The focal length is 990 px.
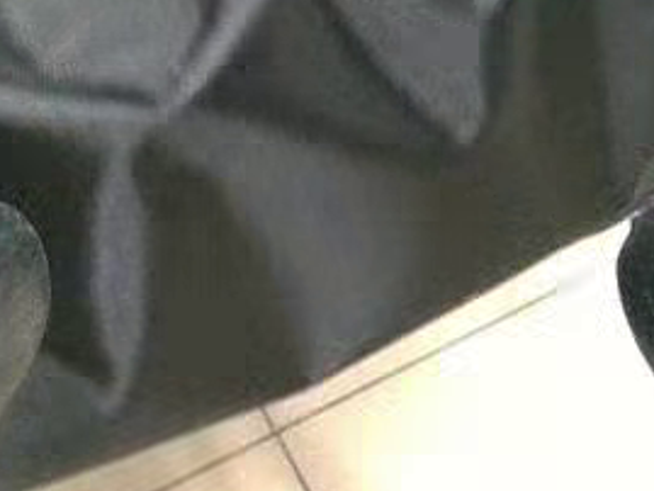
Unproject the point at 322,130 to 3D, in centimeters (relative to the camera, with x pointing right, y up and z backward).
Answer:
(-0.1, 2.1, -18.2)

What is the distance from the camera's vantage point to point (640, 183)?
241 mm

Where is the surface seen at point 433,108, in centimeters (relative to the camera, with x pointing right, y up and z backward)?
(2.0, 2.6, -19.0)

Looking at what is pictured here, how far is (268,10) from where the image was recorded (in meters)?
0.172

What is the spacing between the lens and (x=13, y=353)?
0.305ft

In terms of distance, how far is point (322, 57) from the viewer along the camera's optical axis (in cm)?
17.9

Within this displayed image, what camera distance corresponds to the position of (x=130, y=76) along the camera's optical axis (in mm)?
168

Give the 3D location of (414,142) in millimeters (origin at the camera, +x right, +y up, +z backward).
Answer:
(16, 20, -191)

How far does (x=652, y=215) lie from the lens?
0.103m

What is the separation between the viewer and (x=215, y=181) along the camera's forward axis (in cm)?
17.4

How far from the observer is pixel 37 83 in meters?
0.164

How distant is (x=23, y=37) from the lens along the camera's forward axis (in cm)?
17.2
